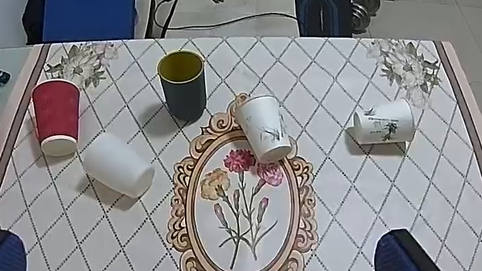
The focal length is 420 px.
Panning which way, left or right, would be sensible if you want the plain white cup at <119, 165> centred in the shot?
(1) right (2) left
2
If the arm must approach the floral cup at <264, 127> from the side without crossing over the plain white cup at <119, 165> in the image, should it come from the right or left?
(1) left (2) right
2
Which way would a fan aimed from the red cup at <56, 116> at the dark green cup at <181, 86> push the air, left or right as seen by the camera?
(1) right (2) left
1
If the arm on the image's right takes whichever of the two is further right, which does it take, the red cup at <56, 116> or the dark green cup at <181, 86>?
(1) the red cup (2) the dark green cup
2
In a frame centered on the floral cup at <264, 127> with image x pointing right, is the x coordinate of the printed cup at <383, 123> negative or positive?
(1) negative (2) positive
2
